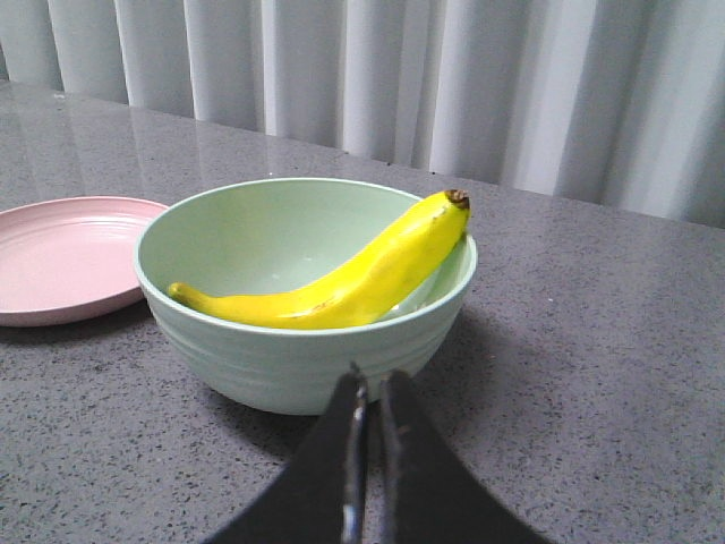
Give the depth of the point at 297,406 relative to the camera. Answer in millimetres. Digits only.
276
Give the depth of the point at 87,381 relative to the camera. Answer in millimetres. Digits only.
344
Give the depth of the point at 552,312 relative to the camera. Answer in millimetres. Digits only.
444
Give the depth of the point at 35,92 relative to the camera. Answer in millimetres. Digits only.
1003
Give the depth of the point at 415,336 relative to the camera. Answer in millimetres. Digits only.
267
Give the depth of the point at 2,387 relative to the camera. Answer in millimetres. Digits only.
337
